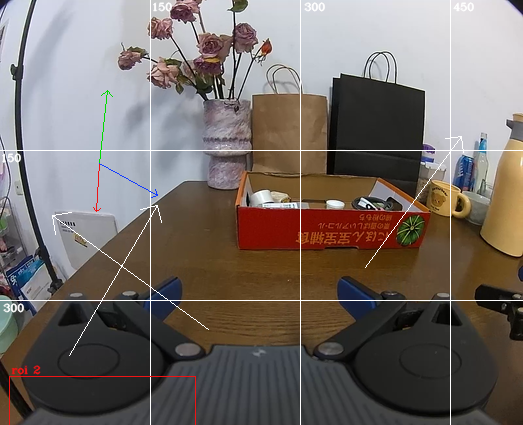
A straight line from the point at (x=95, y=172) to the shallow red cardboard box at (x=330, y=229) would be 87.4 centimetres long.
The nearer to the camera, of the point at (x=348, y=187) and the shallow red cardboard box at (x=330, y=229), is the shallow red cardboard box at (x=330, y=229).
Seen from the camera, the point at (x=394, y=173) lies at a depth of 56.8 centimetres.
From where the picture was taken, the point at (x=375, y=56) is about 54.3 centimetres away.
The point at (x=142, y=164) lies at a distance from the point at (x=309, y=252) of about 65.3 centimetres.
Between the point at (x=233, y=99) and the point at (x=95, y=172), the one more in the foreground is the point at (x=233, y=99).
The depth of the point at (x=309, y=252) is 35.7 centimetres.
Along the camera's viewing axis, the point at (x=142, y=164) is 74.6 centimetres out.
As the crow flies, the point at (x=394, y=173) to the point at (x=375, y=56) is 36.0 centimetres.
